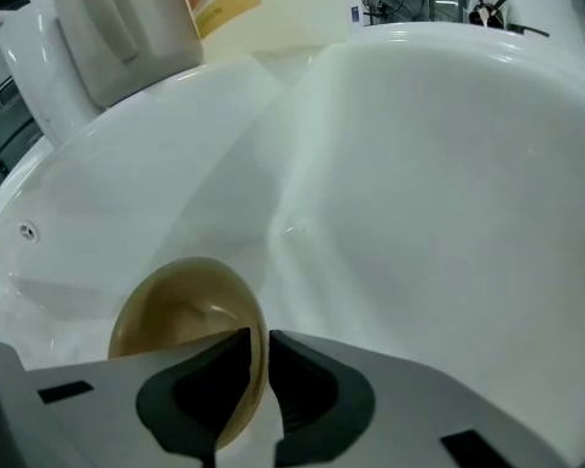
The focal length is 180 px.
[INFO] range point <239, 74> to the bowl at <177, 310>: 16.2 centimeters
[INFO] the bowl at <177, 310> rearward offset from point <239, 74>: 3.7 centimeters
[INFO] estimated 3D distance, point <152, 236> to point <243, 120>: 10.1 centimeters
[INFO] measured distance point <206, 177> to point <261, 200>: 4.0 centimeters
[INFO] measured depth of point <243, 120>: 9.3 centimeters
